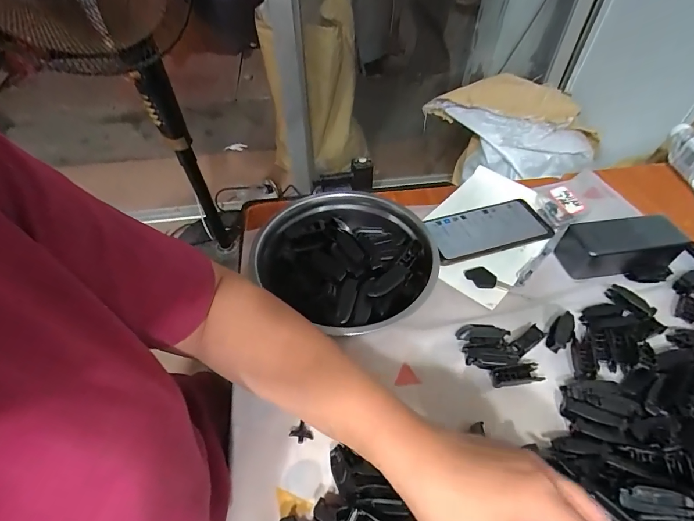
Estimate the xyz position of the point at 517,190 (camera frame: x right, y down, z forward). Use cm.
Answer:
(24.8, -10.2, 53.4)

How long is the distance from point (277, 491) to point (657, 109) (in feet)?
4.476

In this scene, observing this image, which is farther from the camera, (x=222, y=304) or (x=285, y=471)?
(x=285, y=471)

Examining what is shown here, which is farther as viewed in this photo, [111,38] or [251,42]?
[251,42]

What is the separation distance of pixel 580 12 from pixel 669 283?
33.29 inches

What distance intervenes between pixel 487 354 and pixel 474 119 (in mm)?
881

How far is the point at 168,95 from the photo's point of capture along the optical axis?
83.6cm

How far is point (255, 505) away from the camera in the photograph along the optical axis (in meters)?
0.306

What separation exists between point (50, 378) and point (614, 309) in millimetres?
498

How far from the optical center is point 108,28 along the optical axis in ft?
2.164

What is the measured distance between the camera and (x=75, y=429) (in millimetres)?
170

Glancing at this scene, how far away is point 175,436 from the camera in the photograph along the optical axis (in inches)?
8.66

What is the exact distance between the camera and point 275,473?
1.049ft

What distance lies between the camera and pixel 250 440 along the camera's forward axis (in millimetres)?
335

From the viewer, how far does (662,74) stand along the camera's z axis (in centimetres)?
102.1

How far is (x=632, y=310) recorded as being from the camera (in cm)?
40.7

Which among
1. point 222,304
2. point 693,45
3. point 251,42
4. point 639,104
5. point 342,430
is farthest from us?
point 251,42

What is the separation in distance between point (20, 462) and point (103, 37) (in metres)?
0.781

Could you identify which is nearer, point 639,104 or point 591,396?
point 591,396

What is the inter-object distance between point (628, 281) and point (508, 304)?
0.506 feet

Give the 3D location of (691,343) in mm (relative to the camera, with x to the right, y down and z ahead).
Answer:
(356, 86, 379)

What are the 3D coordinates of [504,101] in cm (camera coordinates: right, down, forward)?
(46.2, -46.7, 107.8)

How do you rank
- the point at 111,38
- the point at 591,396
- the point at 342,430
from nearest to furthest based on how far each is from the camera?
the point at 342,430
the point at 591,396
the point at 111,38
